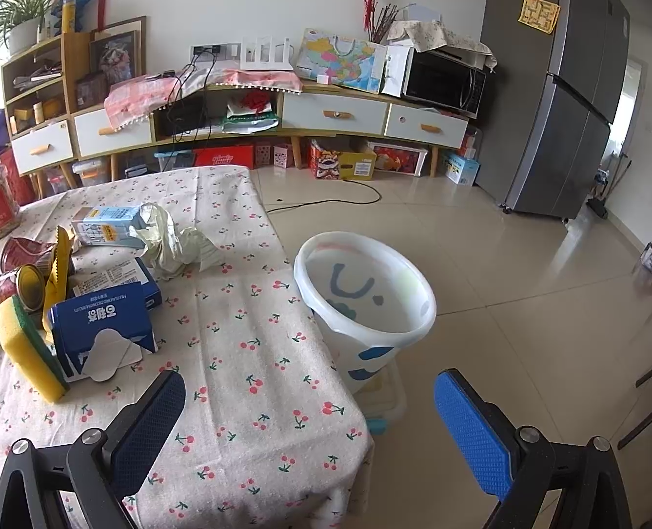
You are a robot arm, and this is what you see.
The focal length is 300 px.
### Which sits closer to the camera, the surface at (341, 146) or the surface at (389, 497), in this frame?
The surface at (389, 497)

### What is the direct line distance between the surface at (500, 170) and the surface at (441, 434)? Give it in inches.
54.9 inches

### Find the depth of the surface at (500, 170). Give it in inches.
53.6 inches

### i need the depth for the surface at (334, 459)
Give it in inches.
7.4 inches

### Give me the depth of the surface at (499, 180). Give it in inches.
54.9 inches

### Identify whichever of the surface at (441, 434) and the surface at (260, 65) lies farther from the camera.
The surface at (260, 65)

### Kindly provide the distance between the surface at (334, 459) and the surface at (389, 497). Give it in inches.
14.0 inches

